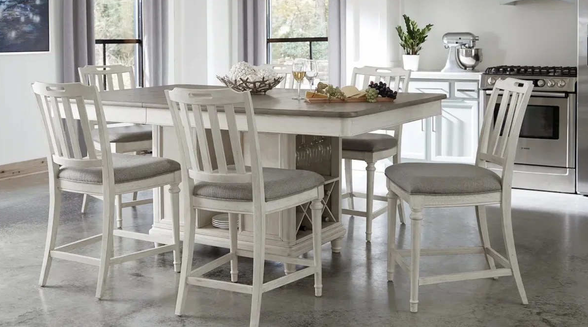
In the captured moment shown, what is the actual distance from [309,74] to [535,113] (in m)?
2.56

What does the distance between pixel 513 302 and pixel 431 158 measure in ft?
9.72

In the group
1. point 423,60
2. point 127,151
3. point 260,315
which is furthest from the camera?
point 423,60

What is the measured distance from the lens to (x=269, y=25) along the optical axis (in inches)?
286

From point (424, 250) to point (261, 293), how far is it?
33.6 inches

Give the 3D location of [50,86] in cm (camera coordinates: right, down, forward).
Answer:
(-103, -33, 302)

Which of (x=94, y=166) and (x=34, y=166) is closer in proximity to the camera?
(x=94, y=166)

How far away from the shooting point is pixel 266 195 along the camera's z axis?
2.73m

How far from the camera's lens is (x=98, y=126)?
2.99m

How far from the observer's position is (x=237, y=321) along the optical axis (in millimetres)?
2807

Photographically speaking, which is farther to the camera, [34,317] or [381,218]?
[381,218]

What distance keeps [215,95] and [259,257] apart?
63 centimetres

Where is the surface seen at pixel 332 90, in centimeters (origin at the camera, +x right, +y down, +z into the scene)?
(18, -34, 329)

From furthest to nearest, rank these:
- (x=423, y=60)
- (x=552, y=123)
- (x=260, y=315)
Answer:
(x=423, y=60) > (x=552, y=123) > (x=260, y=315)

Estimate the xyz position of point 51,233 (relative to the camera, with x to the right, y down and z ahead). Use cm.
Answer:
(-109, 31, 320)

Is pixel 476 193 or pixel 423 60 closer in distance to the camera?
pixel 476 193

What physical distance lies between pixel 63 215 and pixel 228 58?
9.90 feet

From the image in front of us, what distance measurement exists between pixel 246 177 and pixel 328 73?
13.4 feet

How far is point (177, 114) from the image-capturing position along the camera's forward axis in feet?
9.11

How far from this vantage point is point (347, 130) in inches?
114

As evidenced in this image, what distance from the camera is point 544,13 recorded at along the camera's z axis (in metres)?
5.81

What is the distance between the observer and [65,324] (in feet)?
9.12

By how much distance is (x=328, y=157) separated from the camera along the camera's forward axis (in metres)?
3.76
